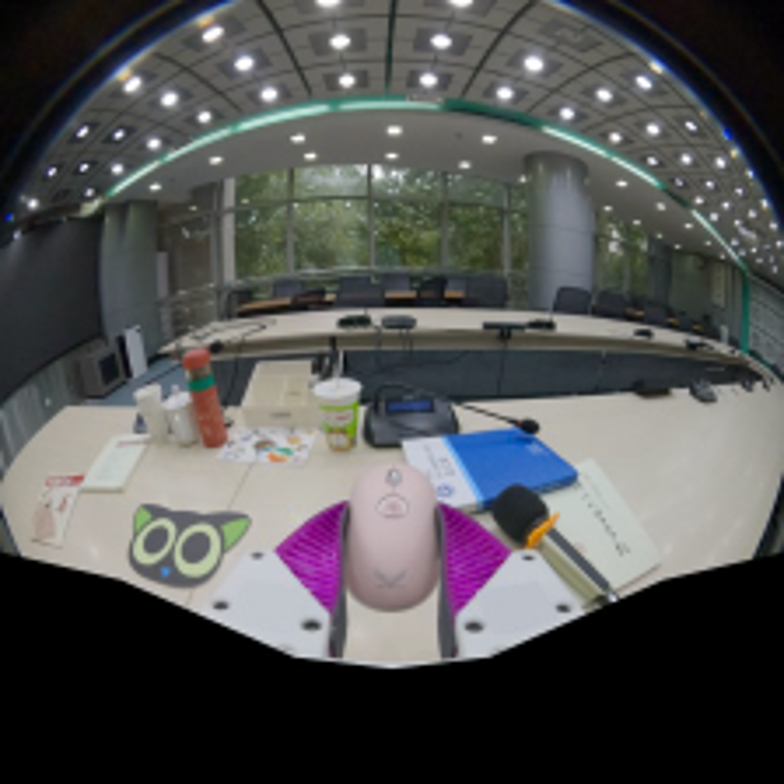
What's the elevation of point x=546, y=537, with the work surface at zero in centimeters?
Relative to the work surface, the height of point x=546, y=537 is 5.4cm.
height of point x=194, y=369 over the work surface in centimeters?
Measured up from the work surface, point x=194, y=369 is at 18.9cm.
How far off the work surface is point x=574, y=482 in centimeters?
Measured up from the work surface, point x=574, y=482 is at 1.6cm.
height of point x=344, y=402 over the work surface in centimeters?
Point x=344, y=402 is 11.7cm above the work surface.
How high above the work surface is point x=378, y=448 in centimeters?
Relative to the work surface, the height of point x=378, y=448 is 0.0cm.
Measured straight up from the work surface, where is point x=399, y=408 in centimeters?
Relative to the work surface, the height of point x=399, y=408 is 5.1cm.
